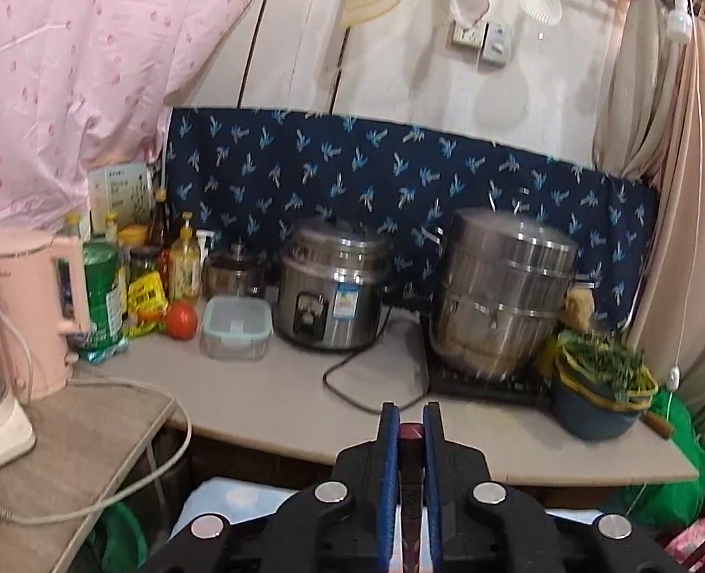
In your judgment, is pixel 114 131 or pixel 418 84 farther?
pixel 418 84

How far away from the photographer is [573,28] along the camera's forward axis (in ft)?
3.091

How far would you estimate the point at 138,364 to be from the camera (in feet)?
2.356

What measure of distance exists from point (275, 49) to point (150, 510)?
4.023 feet

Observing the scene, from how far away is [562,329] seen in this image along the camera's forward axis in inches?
33.79

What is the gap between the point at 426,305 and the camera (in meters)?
1.175

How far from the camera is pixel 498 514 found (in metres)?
0.065

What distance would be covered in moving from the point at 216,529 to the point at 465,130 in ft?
3.902

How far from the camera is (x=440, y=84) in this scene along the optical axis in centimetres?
105.1

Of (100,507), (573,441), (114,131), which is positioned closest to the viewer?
(100,507)

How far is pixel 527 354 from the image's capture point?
2.538 ft

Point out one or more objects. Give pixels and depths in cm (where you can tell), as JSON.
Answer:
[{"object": "rice cooker", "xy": [331, 289], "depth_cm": 83.0}, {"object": "food box", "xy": [235, 329], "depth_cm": 79.3}, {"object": "pink kettle", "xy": [37, 309]}, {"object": "dark red chopstick", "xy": [411, 566]}, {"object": "steel steamer pot", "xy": [502, 302], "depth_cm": 72.3}, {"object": "grey counter", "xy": [304, 407], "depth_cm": 69.8}]

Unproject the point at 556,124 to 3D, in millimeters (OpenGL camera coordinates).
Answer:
(603, 509, -1050)

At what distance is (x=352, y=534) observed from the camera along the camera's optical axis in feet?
0.221

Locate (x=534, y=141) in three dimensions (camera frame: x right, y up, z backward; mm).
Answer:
(533, 445, -1073)

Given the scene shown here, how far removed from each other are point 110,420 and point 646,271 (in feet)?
4.273

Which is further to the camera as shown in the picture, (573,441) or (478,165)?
(478,165)

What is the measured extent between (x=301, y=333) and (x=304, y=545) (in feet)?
2.661
